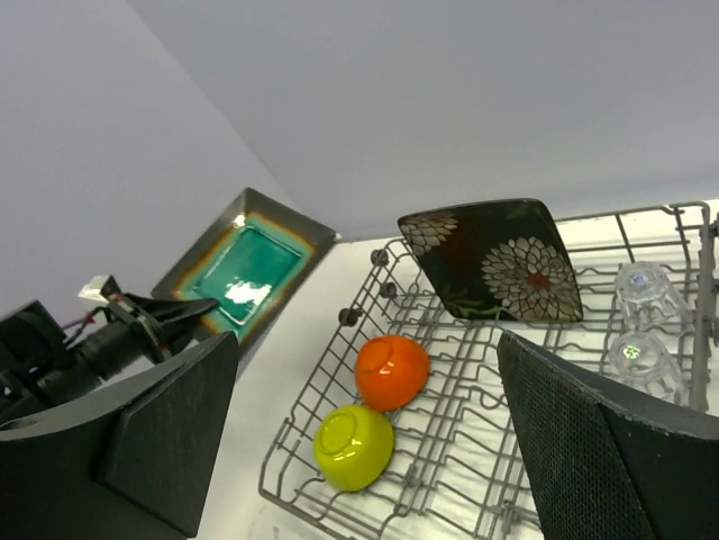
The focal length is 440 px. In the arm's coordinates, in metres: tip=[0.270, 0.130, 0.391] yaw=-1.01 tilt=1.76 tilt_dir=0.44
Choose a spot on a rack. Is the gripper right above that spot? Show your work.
Rack: pixel (453, 483)
Spot straight below the gripper: below the image
Gap right in the image ≈ -0.129 m
Gap up in the image ≈ 0.142 m
Image right, in the arm's axes = (cos(yaw), sin(yaw)) = (cos(-1.01), sin(-1.01)) = (0.532, -0.847)
Image up, in the arm's axes = (-sin(yaw), cos(yaw)) = (0.847, 0.532)
Move = gap right × image right + gap up × image up = -0.129 × (0.532, -0.847) + 0.142 × (0.847, 0.532) = (0.052, 0.185) m
New position = tip + move = (0.270, 0.130) + (0.052, 0.185) = (0.322, 0.315) m
Distance to move = √(0.052² + 0.185²) = 0.192 m
Lined up (within 0.02 m)? 0.192 ≥ 0.02, so no
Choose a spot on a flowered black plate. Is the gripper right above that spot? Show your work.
Flowered black plate: pixel (492, 258)
Spot straight below the gripper: below the image
Gap right in the image ≈ 0.013 m
Gap up in the image ≈ 0.338 m
Image right, in the arm's axes = (cos(yaw), sin(yaw)) = (cos(-1.01), sin(-1.01)) = (0.532, -0.847)
Image up, in the arm's axes = (-sin(yaw), cos(yaw)) = (0.847, 0.532)
Move = gap right × image right + gap up × image up = 0.013 × (0.532, -0.847) + 0.338 × (0.847, 0.532) = (0.293, 0.169) m
New position = tip + move = (0.270, 0.130) + (0.293, 0.169) = (0.563, 0.299) m
Distance to move = √(0.293² + 0.169²) = 0.338 m
Lined up (within 0.02 m)? 0.338 ≥ 0.02, so no
